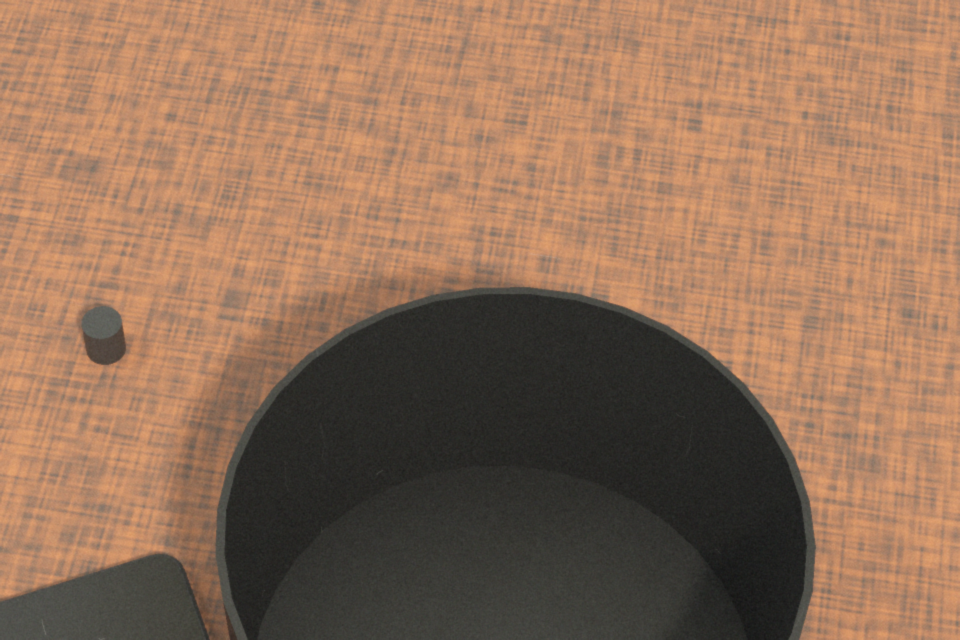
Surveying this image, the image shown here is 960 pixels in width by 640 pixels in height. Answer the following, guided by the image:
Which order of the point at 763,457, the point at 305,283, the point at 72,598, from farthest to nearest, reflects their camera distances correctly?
1. the point at 305,283
2. the point at 72,598
3. the point at 763,457

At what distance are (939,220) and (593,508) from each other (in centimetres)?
21.4

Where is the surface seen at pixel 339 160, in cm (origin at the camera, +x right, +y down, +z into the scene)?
(-6.1, -6.9, 102.5)

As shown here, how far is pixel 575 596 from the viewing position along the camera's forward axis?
0.899 metres

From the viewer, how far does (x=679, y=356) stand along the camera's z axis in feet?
2.753

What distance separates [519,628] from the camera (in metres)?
0.890

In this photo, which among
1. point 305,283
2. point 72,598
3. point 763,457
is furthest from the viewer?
point 305,283

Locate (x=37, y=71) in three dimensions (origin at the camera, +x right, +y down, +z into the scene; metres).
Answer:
(-0.197, -0.111, 1.050)

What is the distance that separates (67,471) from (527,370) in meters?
0.191

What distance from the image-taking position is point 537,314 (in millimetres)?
852

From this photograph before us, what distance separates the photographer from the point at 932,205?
3.346 feet

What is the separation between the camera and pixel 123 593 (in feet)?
2.918

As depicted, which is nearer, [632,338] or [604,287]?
[632,338]

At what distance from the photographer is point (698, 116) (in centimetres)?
104.6

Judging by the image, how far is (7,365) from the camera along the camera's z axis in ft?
3.143

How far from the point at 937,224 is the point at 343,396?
0.300 meters

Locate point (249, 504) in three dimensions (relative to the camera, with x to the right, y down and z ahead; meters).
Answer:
(-0.081, 0.065, 0.827)

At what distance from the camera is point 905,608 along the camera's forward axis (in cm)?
90.4

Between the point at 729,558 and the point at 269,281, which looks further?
the point at 269,281

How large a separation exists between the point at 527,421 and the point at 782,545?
4.95 inches

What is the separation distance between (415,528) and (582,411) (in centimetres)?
8.1

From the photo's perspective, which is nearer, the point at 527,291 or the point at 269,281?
the point at 527,291

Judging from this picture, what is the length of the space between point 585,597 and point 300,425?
5.34 inches
